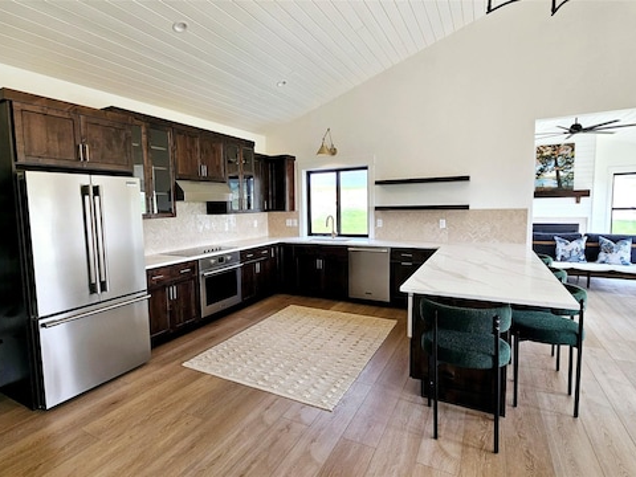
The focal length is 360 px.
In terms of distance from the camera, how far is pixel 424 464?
6.61 ft

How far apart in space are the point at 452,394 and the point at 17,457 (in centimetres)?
277

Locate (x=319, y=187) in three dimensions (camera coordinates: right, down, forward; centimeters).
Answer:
(1, -84, 596)

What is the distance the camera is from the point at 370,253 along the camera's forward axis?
16.3 feet

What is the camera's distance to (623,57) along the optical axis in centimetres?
420

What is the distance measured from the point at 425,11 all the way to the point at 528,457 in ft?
13.8

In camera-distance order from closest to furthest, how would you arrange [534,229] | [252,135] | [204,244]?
[204,244] → [252,135] → [534,229]

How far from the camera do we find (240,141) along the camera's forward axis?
499cm

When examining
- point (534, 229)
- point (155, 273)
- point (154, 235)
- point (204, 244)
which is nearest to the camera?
point (155, 273)

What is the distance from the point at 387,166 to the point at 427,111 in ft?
2.89

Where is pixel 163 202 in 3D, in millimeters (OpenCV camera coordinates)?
(-1681, -396, 3785)

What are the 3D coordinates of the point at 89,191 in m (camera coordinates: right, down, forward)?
(-1.71, -0.35, 2.57)

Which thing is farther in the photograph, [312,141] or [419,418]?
[312,141]

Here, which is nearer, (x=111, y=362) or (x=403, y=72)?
(x=111, y=362)

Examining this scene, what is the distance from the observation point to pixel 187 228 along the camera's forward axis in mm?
4629

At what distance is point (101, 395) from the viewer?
8.71 feet

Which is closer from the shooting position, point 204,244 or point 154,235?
point 154,235

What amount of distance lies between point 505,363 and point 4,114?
3.55 metres

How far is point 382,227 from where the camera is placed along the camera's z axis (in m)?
5.46

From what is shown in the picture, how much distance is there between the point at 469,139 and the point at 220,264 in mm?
3596

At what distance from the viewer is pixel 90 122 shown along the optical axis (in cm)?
271

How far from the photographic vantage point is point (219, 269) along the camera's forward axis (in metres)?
4.27

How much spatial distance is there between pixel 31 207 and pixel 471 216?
479 cm
